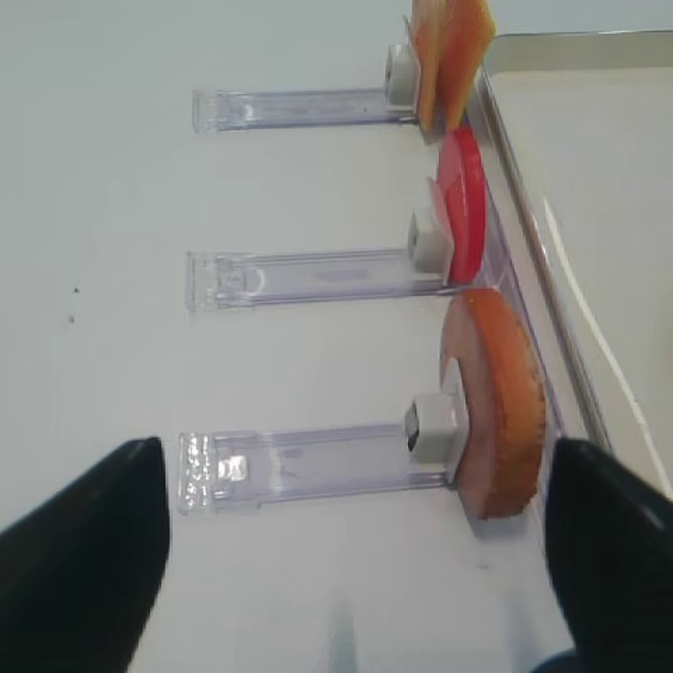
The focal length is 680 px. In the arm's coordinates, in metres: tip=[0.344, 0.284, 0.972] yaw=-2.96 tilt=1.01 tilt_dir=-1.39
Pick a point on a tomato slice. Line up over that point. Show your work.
Tomato slice: at (463, 209)
Spot straight below the gripper: (358, 665)
Offset right in the image ~ 0.056 m
Offset up in the image ~ 0.194 m
Image right, in the arm's axes = (cos(yaw), sin(yaw)) = (cos(-2.96), sin(-2.96)) = (-0.984, -0.181)
Image up, in the arm's axes = (-sin(yaw), cos(yaw)) = (0.181, -0.984)
Move = offset right * image right + offset up * image up = 0.056 * (-0.984, -0.181) + 0.194 * (0.181, -0.984) = (-0.020, -0.201) m
Target = tip + move = (0.344, 0.284) + (-0.020, -0.201) = (0.324, 0.083) m
Distance to move = sqrt((-0.020)**2 + (-0.201)**2) = 0.202 m
Lined up before moving (within 0.02 m)? 0.202 >= 0.02, so no
